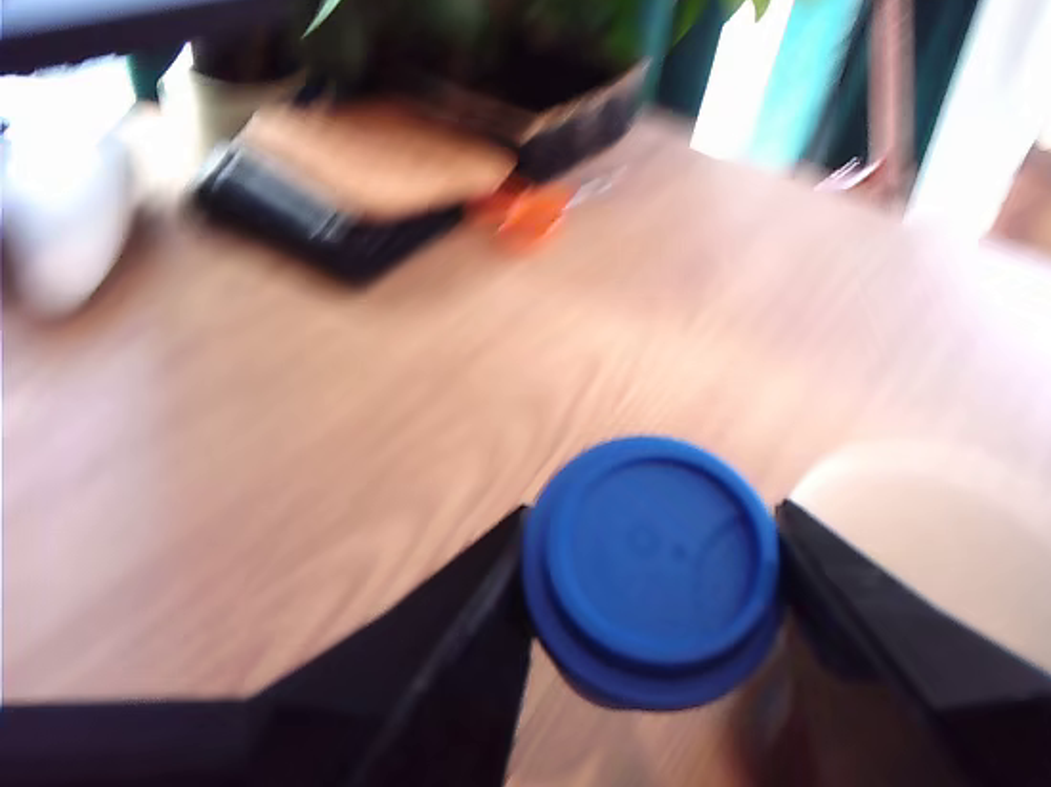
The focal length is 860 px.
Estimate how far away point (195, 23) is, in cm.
32.1
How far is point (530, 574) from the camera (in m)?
0.106
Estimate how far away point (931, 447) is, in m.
0.366
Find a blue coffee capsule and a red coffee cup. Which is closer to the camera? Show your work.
Blue coffee capsule: at (650, 568), depth ≈ 10.6 cm
Red coffee cup: at (975, 568), depth ≈ 24.5 cm
Compare the depths: 10.6 < 24.5
Closer to the camera: blue coffee capsule
